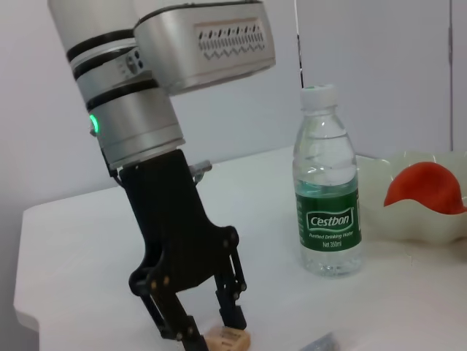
<question>Left or right: which direction should I push the bottle @ (325, 161) to close its gap with the photo's centre line?</question>
<answer>left</answer>
<question>To find the bottle @ (325, 161) in a copy of this photo flipped top-to-bottom, should you look on the right or left?</question>
<answer>right</answer>
